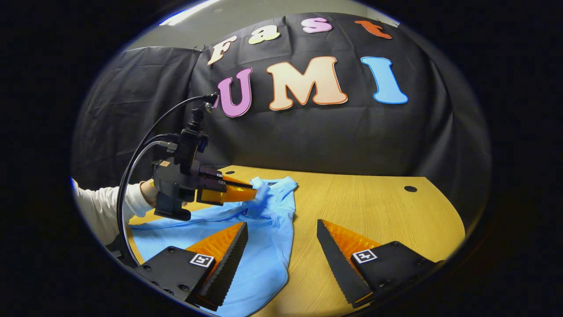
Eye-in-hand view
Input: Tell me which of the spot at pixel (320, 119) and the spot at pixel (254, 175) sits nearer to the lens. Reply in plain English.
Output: Looks like the spot at pixel (320, 119).
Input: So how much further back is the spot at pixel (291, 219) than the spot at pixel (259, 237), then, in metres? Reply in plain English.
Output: Estimated 0.052 m.
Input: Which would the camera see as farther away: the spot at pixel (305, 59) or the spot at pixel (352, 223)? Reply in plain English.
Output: Probably the spot at pixel (305, 59).
